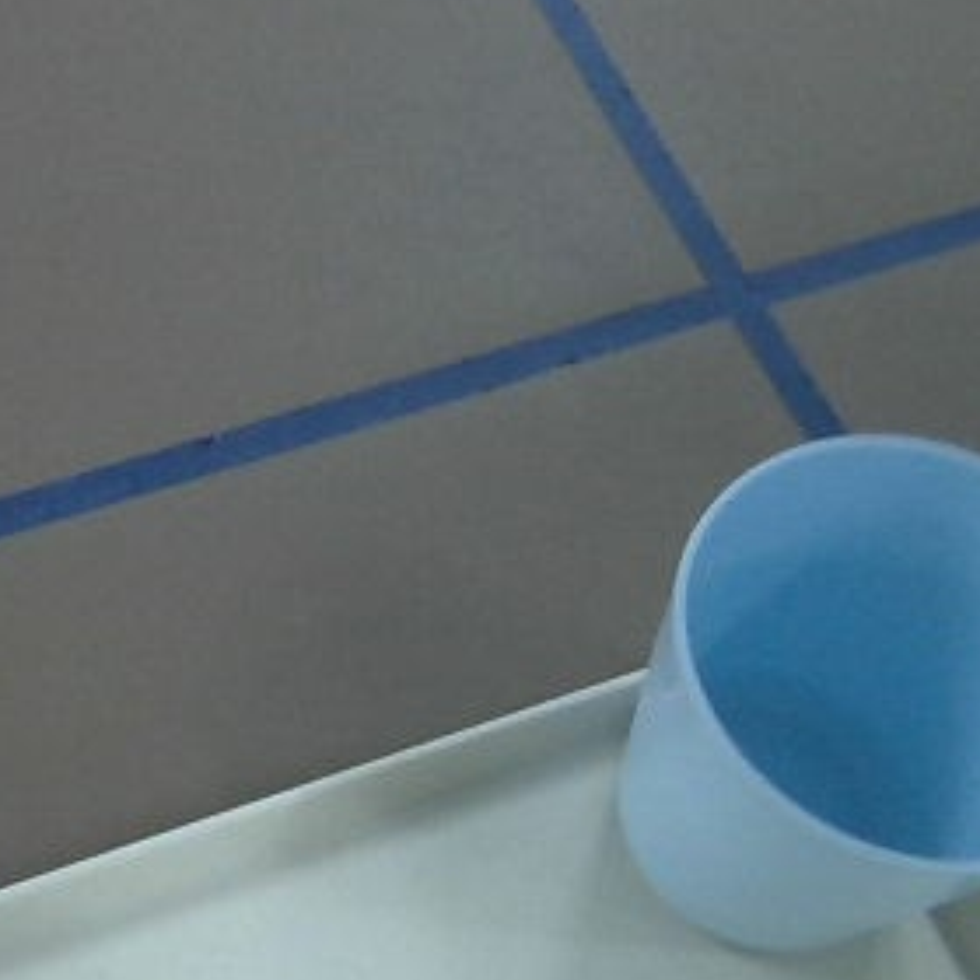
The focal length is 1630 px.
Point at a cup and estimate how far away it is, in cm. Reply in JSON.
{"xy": [904, 680], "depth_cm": 30.5}
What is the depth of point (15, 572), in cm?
34.5
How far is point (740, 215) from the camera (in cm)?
39.8
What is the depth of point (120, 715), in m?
0.332
